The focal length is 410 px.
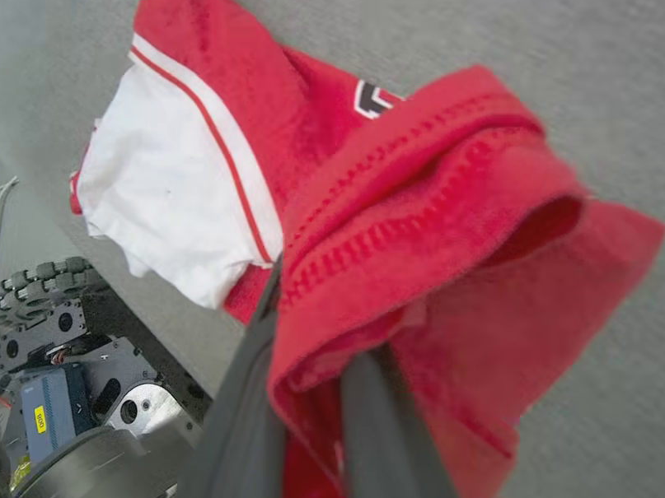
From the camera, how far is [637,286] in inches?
6.41

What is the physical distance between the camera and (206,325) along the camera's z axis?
22.8 centimetres

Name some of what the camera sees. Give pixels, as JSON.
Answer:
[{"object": "garment", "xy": [441, 256]}]

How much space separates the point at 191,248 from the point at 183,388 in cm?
31.0

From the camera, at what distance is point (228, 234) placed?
0.20 metres

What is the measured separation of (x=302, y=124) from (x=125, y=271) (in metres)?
0.15

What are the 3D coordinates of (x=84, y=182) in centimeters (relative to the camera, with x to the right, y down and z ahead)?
(-15.0, -4.0, 23.2)

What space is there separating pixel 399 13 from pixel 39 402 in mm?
573

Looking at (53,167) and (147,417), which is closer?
(53,167)

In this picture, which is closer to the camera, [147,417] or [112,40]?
[112,40]

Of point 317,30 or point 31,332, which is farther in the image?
point 31,332

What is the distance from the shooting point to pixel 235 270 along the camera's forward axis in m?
0.20

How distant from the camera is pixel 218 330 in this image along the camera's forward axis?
22.4cm

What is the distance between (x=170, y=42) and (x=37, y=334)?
1.522 ft

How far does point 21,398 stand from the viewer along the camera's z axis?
48.9 centimetres

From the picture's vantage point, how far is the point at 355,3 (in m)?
0.21

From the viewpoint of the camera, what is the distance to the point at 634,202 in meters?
0.16

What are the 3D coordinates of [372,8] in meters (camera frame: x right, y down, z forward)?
(0.020, -0.124, 0.204)
